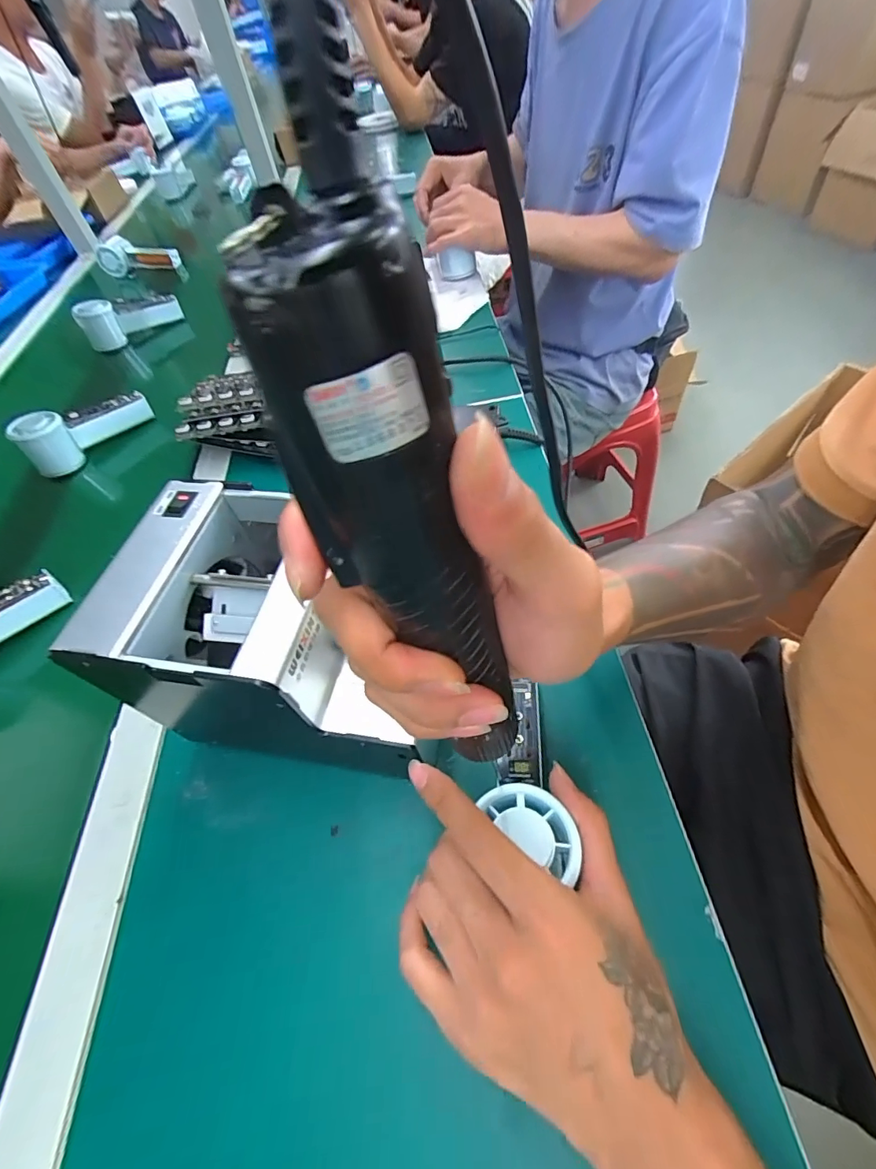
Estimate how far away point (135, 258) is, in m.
0.92
